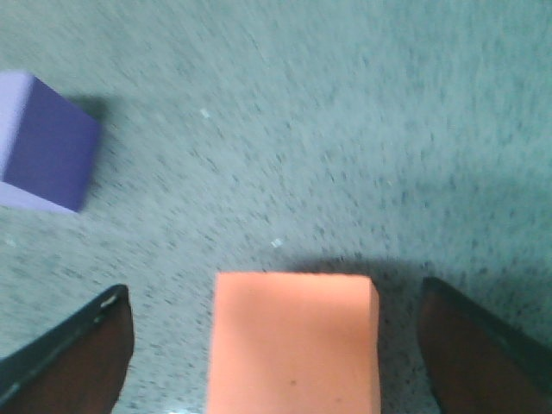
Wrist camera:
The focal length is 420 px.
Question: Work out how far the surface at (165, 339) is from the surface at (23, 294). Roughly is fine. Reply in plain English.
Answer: Straight line: 105 mm.

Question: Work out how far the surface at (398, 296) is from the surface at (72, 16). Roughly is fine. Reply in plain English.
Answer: Straight line: 325 mm.

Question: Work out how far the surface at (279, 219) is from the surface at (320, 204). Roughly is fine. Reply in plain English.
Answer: Straight line: 24 mm.

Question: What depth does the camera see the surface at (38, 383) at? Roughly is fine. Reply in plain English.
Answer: It's 72 mm away.

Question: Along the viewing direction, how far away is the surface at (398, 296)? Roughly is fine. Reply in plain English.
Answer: About 204 mm from the camera.

